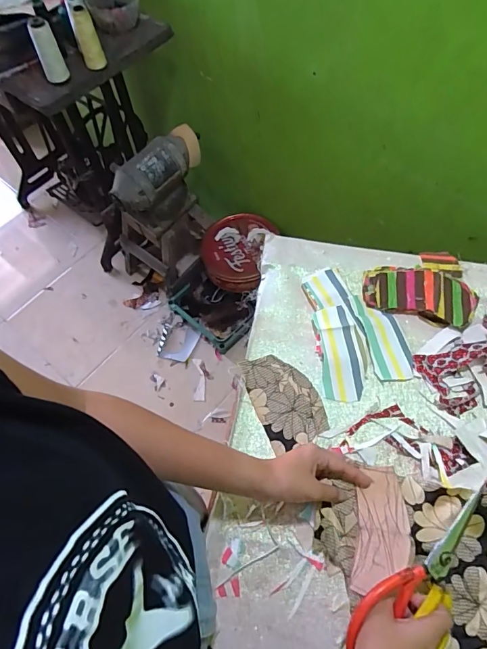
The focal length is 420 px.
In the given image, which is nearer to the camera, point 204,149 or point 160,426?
point 160,426

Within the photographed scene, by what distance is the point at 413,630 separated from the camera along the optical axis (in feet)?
1.21

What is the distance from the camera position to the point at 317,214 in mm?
1216

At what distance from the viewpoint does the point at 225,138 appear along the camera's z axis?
4.146 feet

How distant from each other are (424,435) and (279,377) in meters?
0.19

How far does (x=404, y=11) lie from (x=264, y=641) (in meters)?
0.95

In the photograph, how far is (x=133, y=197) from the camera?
1.09 metres

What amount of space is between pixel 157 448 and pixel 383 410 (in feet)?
0.97

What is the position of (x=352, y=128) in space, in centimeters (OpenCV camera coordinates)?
(25.0, -44.9, 95.3)

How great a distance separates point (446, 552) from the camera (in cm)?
39.9

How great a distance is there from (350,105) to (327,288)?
0.54 metres

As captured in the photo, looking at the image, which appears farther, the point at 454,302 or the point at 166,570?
the point at 454,302

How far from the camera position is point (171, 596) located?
0.814ft

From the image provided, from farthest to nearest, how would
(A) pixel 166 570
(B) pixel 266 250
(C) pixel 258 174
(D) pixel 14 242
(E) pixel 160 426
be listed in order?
(D) pixel 14 242
(C) pixel 258 174
(B) pixel 266 250
(E) pixel 160 426
(A) pixel 166 570

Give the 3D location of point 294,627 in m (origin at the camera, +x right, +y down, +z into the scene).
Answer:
(0.053, 0.315, 0.431)

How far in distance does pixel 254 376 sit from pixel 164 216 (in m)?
0.81

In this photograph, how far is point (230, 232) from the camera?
4.509 feet

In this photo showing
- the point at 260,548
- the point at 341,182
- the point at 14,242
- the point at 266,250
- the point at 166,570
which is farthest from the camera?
the point at 14,242

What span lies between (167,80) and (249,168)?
329 millimetres

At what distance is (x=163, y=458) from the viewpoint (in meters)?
0.40

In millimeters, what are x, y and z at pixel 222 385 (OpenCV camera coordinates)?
(-67, 196, 1349)

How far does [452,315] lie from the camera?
564 mm

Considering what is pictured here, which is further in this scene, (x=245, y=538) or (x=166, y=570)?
(x=245, y=538)
